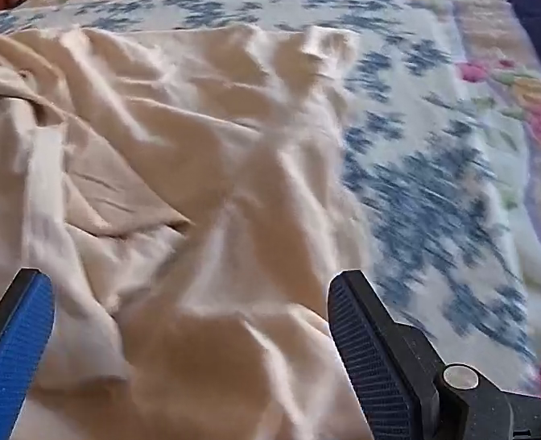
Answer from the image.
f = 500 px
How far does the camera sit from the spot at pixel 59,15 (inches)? Close to 16.4 inches.
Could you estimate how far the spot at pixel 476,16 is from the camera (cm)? The spot at pixel 476,16 sits about 98.6 centimeters away.
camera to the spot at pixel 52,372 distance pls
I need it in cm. Roughly 16.3 centimeters.
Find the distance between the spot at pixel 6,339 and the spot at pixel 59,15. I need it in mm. They're about 426 millimeters apart.
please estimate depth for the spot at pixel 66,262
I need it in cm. Maybe 19.1 centimeters.
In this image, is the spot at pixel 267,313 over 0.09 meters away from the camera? Yes.
